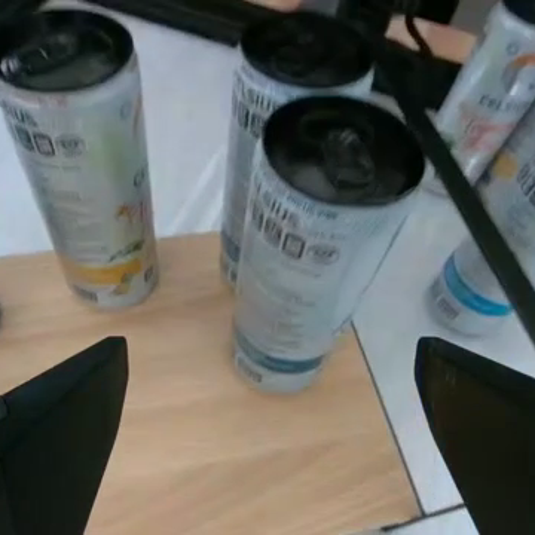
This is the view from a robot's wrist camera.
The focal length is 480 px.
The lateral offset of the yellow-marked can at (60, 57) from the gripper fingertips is 7.3 cm left.
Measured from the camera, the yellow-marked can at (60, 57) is 18.1 cm away.
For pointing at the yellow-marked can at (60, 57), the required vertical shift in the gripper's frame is up.
